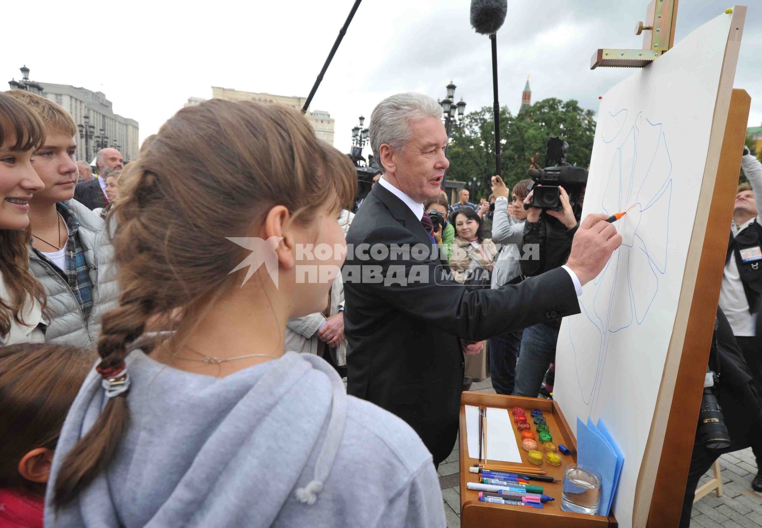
The distance from the camera to the pencil located at <485, 434> is 155.3 cm.
Of the two, point <310, 437> and the wooden easel located at <696, 327>, the one nearest the camera is point <310, 437>.
Comparing how far the wooden easel tray located at <514, 512> and point <694, 286> are from the camera, the farther is the wooden easel tray located at <514, 512>.
The distance between the lens and point <170, 150> is 74.7 cm.
In this image, the depth of point <251, 204> is roughly 76.1 cm.
